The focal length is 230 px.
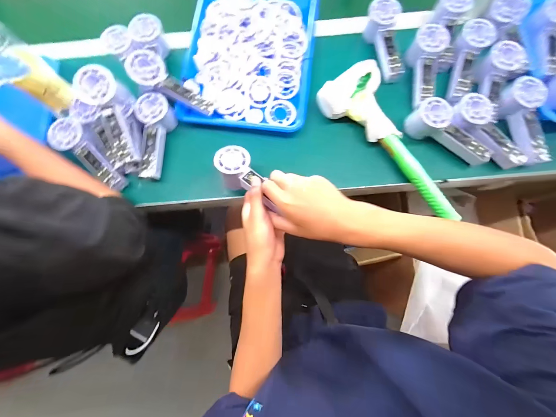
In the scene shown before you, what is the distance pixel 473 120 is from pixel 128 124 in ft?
2.010

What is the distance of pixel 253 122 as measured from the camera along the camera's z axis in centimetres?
46.9

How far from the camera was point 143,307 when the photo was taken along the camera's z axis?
0.527 metres

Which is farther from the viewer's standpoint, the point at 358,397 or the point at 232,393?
the point at 232,393

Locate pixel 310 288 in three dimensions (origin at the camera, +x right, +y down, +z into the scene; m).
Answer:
(0.076, 0.186, 0.542)

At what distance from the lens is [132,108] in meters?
0.424

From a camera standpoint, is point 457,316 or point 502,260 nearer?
point 502,260

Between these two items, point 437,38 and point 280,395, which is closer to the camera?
point 280,395

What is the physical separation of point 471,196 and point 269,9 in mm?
868

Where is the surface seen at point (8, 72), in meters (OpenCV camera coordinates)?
(-0.427, -0.215, 0.370)

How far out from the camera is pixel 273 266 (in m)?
0.344

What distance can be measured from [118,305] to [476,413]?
21.04 inches

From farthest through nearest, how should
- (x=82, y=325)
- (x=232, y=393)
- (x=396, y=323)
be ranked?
(x=396, y=323) > (x=82, y=325) > (x=232, y=393)

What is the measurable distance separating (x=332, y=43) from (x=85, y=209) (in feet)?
1.912

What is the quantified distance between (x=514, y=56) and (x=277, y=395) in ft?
2.244

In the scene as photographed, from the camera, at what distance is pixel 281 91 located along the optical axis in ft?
1.561

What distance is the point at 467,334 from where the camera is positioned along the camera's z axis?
0.267m

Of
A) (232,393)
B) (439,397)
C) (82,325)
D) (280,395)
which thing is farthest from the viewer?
(82,325)

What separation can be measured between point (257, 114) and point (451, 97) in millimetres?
378

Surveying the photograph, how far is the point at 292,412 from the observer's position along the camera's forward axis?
0.886ft

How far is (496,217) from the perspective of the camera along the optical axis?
822mm

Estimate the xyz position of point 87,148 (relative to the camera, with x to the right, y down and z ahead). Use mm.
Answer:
(-352, -111, 432)

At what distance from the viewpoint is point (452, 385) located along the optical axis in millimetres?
206
